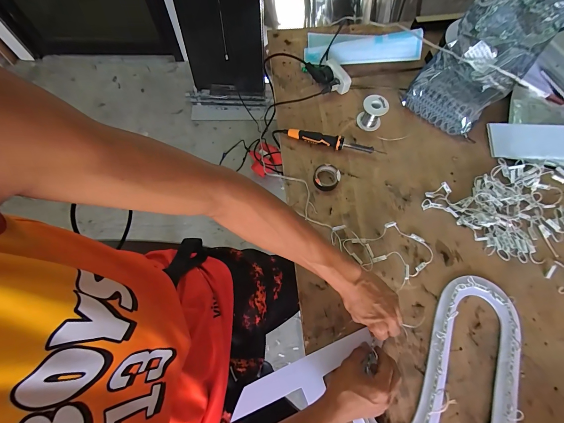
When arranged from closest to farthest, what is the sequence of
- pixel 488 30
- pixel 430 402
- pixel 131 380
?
pixel 131 380, pixel 430 402, pixel 488 30

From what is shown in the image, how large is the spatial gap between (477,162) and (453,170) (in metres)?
0.055

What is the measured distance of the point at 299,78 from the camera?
2.238ft

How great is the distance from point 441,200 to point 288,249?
38.0 cm

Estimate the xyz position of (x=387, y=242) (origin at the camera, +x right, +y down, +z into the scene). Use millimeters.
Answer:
(209, 61, 546)

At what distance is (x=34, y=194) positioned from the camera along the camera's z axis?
7.35 inches

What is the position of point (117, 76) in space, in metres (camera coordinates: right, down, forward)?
(-1.007, -0.824, 1.705)

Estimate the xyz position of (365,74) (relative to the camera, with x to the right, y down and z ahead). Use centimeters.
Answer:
(20.9, -34.3, 69.8)

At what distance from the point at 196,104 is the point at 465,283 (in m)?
1.550

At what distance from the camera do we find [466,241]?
537 millimetres

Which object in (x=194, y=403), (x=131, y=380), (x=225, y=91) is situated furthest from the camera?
(x=225, y=91)

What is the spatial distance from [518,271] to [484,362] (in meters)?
0.183

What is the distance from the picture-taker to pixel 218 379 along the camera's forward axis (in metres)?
0.412

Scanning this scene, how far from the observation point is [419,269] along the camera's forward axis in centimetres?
51.3

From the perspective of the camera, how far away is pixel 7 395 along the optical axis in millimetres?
171

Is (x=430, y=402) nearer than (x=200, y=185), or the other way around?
(x=200, y=185)

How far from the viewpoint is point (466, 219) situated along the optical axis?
542 mm

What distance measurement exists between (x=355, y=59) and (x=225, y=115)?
105.1 cm

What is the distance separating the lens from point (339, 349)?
0.464 m

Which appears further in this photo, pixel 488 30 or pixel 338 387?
pixel 488 30

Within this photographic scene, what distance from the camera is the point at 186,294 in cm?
41.5

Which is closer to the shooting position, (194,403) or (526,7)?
(194,403)

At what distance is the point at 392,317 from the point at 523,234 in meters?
0.357
